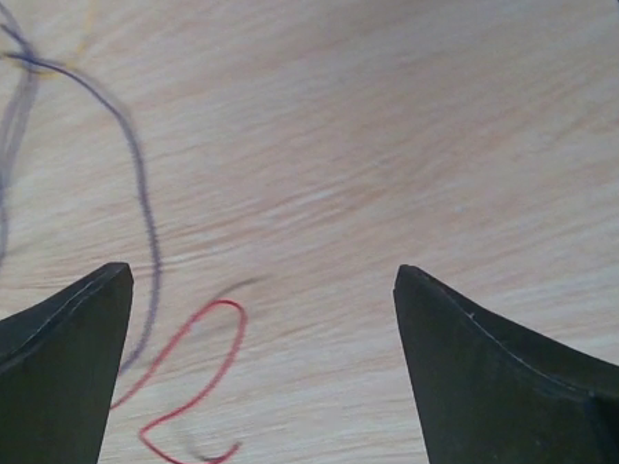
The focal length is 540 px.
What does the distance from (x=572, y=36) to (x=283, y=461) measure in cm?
23.7

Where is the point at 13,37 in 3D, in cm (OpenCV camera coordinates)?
(-17.7, -11.6, 30.7)

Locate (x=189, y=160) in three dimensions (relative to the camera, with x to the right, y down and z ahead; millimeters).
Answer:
(-63, -38, 280)

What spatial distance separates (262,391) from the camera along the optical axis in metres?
0.269

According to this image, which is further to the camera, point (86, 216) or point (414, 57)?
point (86, 216)

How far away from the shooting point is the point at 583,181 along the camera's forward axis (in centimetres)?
23.7

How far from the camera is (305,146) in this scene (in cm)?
26.5

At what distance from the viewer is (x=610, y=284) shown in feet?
0.768

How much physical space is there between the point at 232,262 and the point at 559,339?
0.153 meters

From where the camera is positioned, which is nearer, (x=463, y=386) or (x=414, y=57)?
(x=463, y=386)

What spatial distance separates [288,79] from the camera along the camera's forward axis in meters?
0.267

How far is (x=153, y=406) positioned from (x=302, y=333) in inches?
3.59

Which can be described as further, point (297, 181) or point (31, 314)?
point (297, 181)

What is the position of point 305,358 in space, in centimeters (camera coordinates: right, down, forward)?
(-0.2, 6.1, 26.4)

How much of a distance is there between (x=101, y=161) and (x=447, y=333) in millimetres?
240

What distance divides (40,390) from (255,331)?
7.12 inches

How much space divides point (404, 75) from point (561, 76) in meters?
0.067

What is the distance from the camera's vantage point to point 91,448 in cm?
11.7

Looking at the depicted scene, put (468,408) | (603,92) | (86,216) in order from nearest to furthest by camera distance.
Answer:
(468,408), (603,92), (86,216)

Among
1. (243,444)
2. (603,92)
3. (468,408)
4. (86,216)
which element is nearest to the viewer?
(468,408)

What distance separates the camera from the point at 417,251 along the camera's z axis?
0.829 ft

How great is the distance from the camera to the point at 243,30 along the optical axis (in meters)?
0.274

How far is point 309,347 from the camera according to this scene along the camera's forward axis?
0.264 m
